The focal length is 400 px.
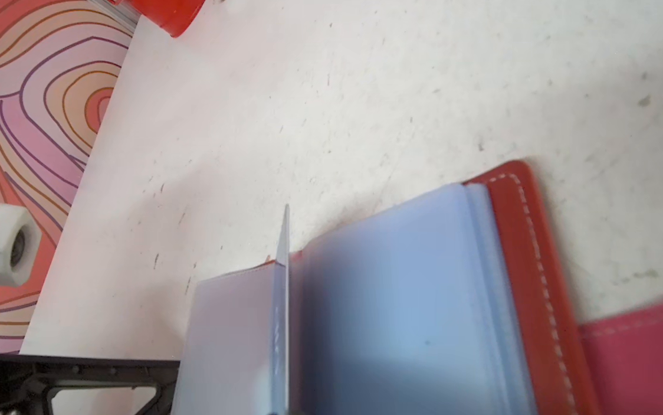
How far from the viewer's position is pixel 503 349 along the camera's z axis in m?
0.098

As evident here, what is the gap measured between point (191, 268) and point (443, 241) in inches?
6.14

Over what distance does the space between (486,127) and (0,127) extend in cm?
64.3

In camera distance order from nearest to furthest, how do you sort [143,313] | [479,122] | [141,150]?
[479,122]
[143,313]
[141,150]

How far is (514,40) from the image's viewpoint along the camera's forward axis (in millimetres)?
135

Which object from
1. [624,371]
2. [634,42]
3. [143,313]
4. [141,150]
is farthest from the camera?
[141,150]

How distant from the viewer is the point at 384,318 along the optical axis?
0.119 metres

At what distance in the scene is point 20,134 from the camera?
52.2 cm

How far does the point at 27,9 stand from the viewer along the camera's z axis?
0.563 meters

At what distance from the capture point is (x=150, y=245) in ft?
0.902

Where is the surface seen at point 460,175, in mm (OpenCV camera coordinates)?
(39, -9, 129)

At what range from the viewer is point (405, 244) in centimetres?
12.3

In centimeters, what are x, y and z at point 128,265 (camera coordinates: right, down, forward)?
(-15.7, 4.2, 28.9)

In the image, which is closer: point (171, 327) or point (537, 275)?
point (537, 275)

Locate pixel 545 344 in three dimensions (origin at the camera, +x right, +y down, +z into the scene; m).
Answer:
(0.047, 0.029, 0.095)

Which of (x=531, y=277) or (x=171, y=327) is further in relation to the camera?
(x=171, y=327)

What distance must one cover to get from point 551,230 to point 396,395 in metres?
0.056

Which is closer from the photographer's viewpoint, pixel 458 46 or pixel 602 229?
pixel 602 229

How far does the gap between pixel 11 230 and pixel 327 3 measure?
19.6 cm

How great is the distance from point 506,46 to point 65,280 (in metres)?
0.450

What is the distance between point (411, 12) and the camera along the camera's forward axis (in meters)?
0.173

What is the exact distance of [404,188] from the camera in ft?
0.464
